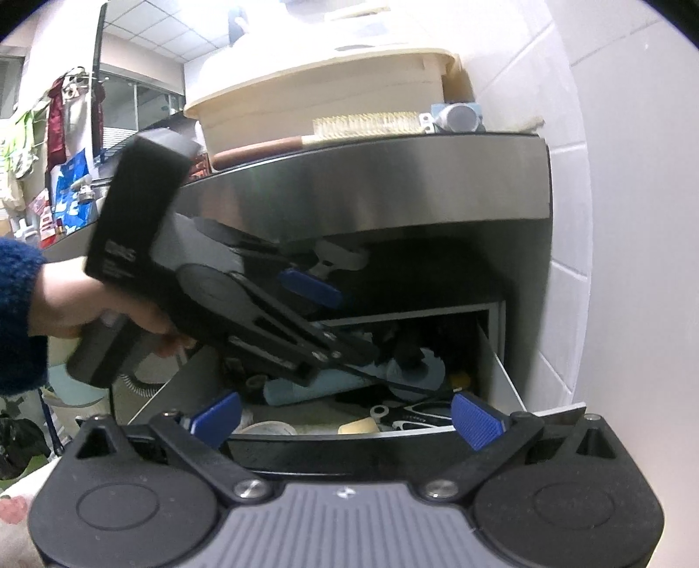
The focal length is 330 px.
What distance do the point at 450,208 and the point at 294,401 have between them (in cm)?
32.9

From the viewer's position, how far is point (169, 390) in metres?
0.386

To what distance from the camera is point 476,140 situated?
0.780 ft

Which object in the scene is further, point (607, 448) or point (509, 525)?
point (607, 448)

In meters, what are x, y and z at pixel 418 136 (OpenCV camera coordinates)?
(0.059, -0.155, 0.245)

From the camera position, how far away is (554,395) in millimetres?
284

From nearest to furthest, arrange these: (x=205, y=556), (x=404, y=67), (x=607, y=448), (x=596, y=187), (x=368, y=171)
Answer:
1. (x=205, y=556)
2. (x=607, y=448)
3. (x=596, y=187)
4. (x=368, y=171)
5. (x=404, y=67)

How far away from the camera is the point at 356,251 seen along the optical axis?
0.547 metres

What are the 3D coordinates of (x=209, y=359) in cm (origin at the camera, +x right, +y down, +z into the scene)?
(-22.2, 6.8, 47.8)

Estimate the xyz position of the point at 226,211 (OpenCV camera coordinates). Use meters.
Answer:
(-0.120, -0.102, 0.289)

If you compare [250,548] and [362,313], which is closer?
[250,548]

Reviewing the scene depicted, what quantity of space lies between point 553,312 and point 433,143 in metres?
0.200

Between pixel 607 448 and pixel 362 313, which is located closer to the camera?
pixel 607 448

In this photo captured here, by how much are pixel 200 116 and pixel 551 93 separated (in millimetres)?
492

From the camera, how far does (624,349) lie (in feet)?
0.530

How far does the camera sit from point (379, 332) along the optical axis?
1.569ft

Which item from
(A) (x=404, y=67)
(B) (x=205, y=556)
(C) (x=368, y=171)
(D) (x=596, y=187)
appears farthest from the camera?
(A) (x=404, y=67)

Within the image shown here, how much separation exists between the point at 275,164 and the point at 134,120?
8.364ft

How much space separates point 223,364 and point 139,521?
499mm

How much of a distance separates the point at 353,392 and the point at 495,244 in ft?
1.002

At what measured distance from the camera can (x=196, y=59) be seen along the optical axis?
1816mm

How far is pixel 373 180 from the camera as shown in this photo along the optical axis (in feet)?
0.873

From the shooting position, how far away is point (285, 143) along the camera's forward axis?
0.888ft
